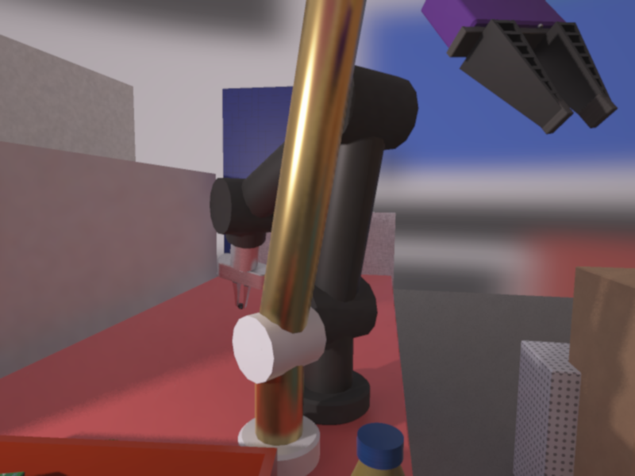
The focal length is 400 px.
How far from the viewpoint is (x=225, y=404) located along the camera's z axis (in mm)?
630

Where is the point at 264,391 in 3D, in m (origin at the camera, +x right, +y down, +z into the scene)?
(-0.062, 0.179, 0.468)

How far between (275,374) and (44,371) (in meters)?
0.554

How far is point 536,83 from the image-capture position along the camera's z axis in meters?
0.251

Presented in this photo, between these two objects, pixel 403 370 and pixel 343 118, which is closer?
pixel 343 118

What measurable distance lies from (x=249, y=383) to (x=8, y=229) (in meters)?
0.588

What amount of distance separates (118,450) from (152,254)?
1.002 meters

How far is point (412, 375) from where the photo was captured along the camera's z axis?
2.404 metres

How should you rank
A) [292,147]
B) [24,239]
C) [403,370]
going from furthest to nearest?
[403,370]
[24,239]
[292,147]

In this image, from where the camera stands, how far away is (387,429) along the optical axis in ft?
0.871

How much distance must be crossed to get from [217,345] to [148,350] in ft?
0.466

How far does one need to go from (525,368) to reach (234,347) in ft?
4.358

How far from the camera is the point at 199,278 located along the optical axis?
1.681 m

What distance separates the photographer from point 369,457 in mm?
247

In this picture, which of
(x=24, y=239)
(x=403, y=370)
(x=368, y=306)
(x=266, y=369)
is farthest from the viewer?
(x=403, y=370)

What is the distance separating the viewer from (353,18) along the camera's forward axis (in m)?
0.379

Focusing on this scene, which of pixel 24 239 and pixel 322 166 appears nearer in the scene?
pixel 322 166

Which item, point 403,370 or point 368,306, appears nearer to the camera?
point 368,306

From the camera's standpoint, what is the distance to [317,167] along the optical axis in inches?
16.09

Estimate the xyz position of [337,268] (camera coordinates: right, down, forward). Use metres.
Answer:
(0.028, 0.043, 0.564)

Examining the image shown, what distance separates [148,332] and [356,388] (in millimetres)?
584

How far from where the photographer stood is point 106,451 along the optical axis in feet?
1.320

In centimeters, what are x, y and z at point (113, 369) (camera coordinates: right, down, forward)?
(-38.5, 24.7, 75.5)
